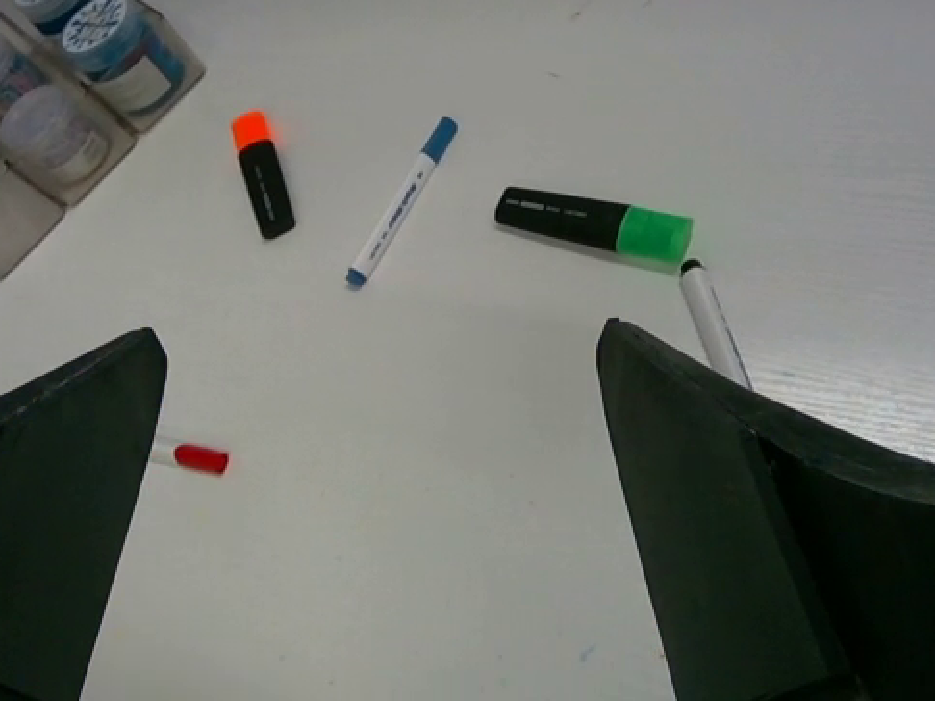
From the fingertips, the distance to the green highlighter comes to 26.6 cm.
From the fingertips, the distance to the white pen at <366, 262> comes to 29.8 cm.
